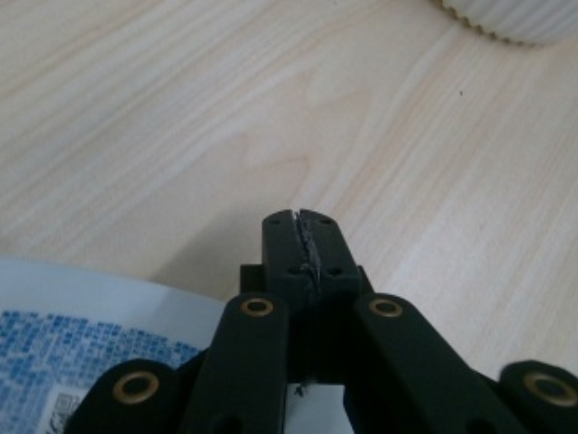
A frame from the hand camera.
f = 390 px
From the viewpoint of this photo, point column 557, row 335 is 148 mm away.
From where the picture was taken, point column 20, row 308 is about 97 mm away.
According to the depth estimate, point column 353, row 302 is 75 mm from the camera.
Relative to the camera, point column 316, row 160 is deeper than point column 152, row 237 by 24 mm.
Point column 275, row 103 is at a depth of 144 mm.
